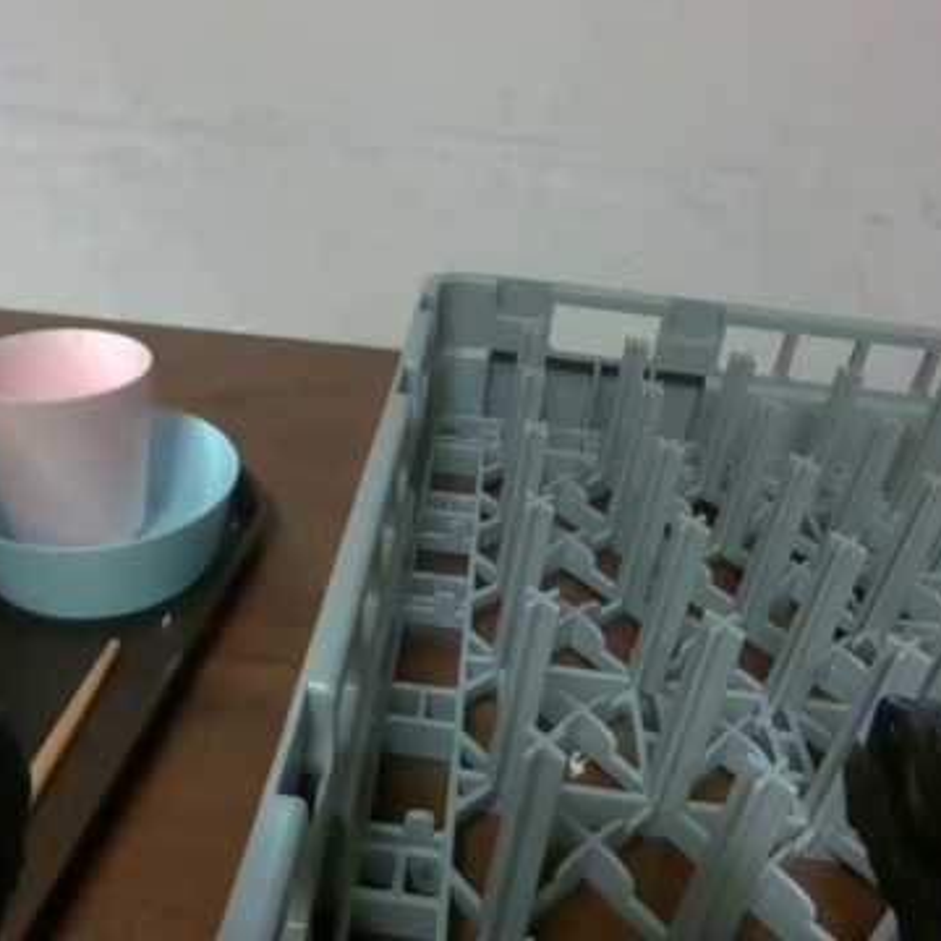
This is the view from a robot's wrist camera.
Query: Is the cup lost if only the right half of the frame is kept?
Result: Yes.
Query: Should a person facing the camera turn left to look at the big square grey plastic crate located at <709, 644>?
Result: Yes.
Query: After mirroring the image top-to-bottom, on which side of the gripper, right or left, would the cup sit?
Result: Left.
